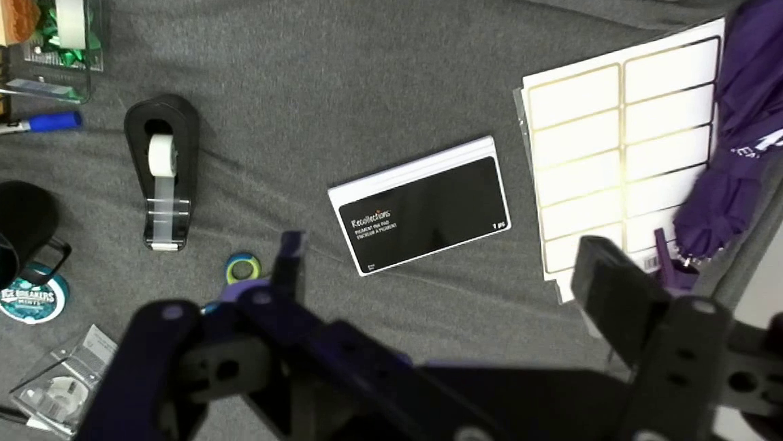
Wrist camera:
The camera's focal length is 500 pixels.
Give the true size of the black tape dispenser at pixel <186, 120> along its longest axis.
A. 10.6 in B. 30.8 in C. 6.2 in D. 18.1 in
C. 6.2 in

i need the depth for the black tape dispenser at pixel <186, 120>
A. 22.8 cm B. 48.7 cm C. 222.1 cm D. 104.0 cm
B. 48.7 cm

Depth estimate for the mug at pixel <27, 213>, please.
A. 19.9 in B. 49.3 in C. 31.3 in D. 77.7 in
A. 19.9 in

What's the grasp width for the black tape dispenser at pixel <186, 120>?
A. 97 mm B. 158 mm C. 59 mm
C. 59 mm

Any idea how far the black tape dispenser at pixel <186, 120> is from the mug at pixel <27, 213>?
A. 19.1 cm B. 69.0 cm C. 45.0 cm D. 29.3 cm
A. 19.1 cm

